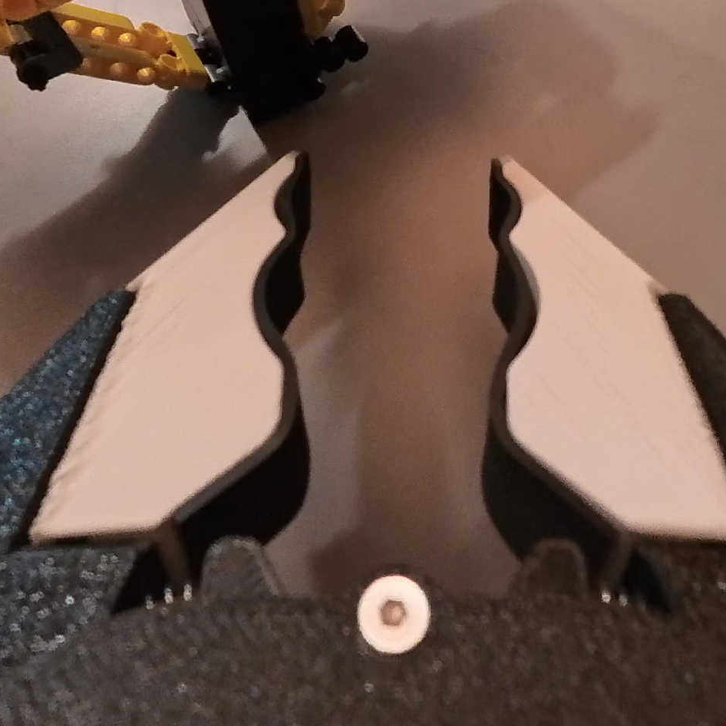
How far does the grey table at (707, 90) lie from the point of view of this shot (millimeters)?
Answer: From the lens, the grey table at (707, 90) is about 183 millimeters away.
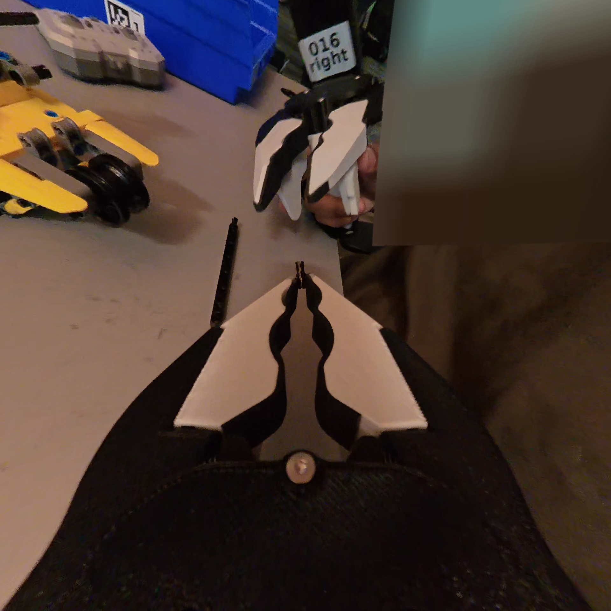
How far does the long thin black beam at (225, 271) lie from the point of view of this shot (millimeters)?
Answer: From the lens, the long thin black beam at (225, 271) is about 204 millimeters away.
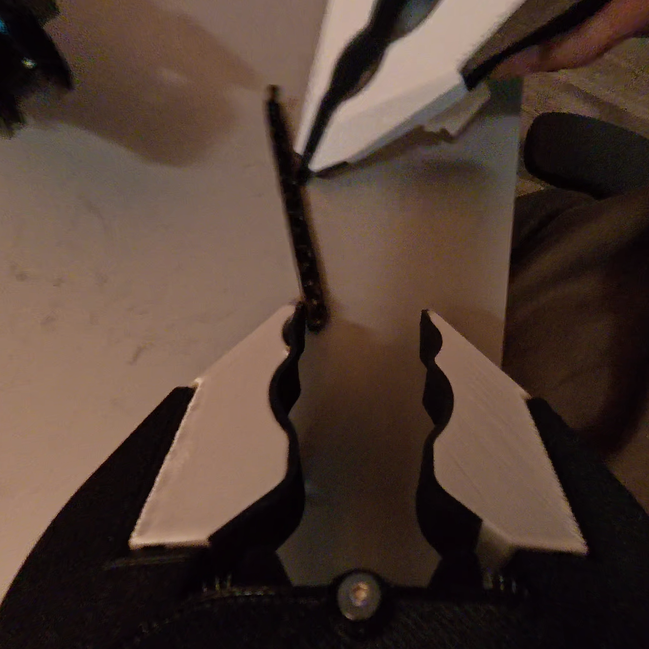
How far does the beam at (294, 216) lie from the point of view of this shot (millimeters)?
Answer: From the lens, the beam at (294, 216) is about 166 millimeters away.
